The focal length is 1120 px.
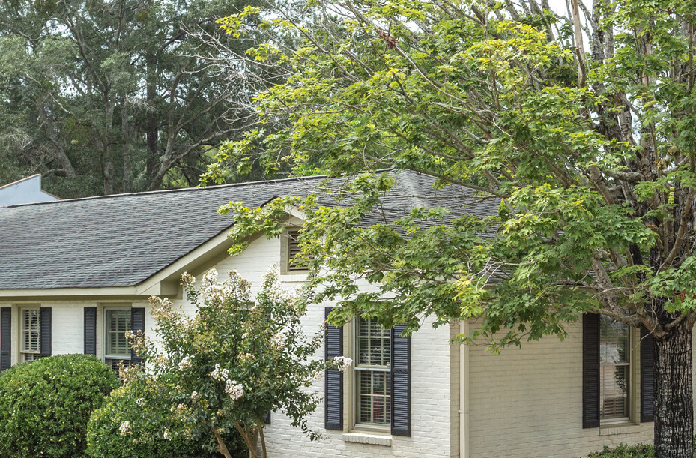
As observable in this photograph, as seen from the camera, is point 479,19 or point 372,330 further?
point 372,330

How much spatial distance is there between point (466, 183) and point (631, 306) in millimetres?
2306

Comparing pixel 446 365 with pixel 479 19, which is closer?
pixel 479 19

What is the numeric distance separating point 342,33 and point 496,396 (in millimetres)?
4921

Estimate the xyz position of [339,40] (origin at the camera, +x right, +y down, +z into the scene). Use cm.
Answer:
(-7, -201, 1218)

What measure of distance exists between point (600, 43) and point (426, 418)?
202 inches

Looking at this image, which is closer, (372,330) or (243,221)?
(243,221)

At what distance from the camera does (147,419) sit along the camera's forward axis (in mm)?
13205

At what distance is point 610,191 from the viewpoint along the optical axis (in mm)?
11695

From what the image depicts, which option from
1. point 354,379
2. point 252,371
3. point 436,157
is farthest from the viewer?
point 354,379

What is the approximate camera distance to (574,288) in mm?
11117

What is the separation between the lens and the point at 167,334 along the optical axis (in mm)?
13136

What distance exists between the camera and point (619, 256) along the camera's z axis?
39.6 feet

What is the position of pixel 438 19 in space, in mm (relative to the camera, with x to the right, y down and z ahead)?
(940, -2147, 11590)

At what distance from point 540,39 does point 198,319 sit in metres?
5.54

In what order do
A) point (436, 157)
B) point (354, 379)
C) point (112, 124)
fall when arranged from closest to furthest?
point (436, 157), point (354, 379), point (112, 124)

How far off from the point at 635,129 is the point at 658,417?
3262 millimetres

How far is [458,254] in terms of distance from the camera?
10.7 metres

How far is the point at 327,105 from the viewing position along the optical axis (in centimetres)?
1201

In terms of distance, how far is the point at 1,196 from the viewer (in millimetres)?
28432

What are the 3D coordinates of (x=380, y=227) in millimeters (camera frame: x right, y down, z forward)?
(320, -13, 10950)

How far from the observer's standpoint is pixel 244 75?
40.4ft

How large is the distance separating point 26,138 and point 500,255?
98.7 feet
